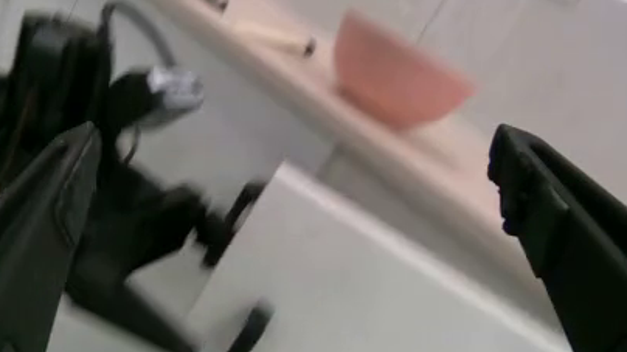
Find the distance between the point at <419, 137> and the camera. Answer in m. The point at <419, 137> sits about 0.504 m away.
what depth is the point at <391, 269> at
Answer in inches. Approximately 10.4 in.
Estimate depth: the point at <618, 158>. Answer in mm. Approximately 838 mm.
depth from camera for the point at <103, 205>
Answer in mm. Its depth is about 271 mm.
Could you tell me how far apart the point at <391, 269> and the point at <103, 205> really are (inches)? Estimated: 6.2 in.
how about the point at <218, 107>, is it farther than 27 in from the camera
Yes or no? no
